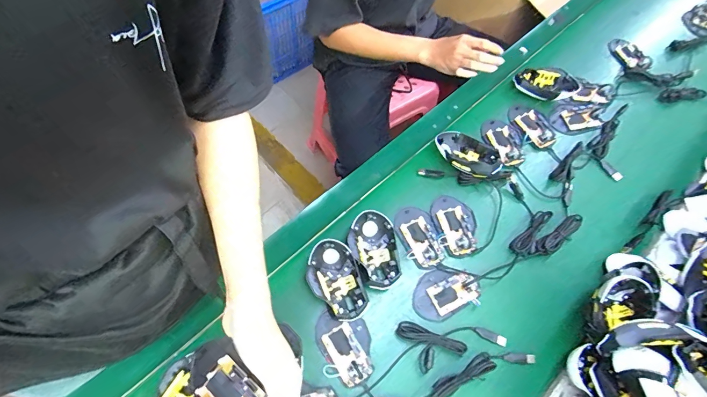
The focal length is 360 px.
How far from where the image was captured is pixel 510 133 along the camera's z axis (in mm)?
688

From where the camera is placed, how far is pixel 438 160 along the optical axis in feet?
2.18

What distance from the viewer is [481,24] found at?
3.421 ft

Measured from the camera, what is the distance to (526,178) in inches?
26.14

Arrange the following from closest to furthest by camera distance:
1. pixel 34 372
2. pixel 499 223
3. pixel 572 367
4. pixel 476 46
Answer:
pixel 34 372, pixel 572 367, pixel 499 223, pixel 476 46

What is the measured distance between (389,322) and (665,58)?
87.6 centimetres

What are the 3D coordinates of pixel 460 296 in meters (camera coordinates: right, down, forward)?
(0.166, 0.152, 0.556)

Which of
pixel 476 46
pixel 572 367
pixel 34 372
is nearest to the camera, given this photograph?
pixel 34 372

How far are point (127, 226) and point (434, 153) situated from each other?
0.52 m

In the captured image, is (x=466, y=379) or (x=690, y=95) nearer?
(x=466, y=379)

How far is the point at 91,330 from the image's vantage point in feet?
1.13

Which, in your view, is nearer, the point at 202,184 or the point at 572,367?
the point at 202,184

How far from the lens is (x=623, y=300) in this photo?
49.7cm

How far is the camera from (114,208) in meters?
0.28

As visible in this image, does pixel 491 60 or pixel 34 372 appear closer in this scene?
pixel 34 372

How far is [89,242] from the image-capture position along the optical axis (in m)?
0.27

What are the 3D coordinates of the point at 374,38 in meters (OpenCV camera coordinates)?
(0.048, -0.361, 0.809)

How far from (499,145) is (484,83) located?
138 millimetres

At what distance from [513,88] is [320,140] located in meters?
0.78

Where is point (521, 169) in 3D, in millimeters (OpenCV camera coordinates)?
(316, -54, 674)

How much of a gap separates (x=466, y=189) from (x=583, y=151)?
256 millimetres

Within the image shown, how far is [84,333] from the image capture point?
34.4 cm

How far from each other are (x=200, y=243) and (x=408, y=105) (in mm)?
853
